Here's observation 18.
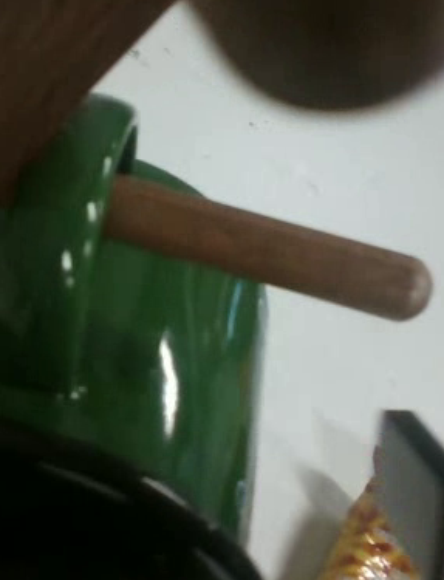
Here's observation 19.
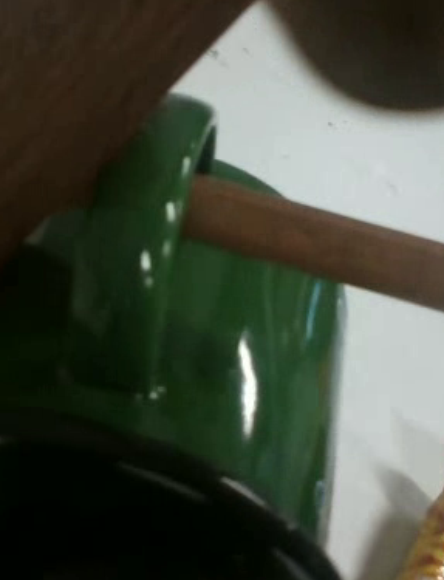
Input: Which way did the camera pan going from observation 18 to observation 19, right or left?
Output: left
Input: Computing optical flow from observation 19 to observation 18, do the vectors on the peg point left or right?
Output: left
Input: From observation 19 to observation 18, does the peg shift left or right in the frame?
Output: left
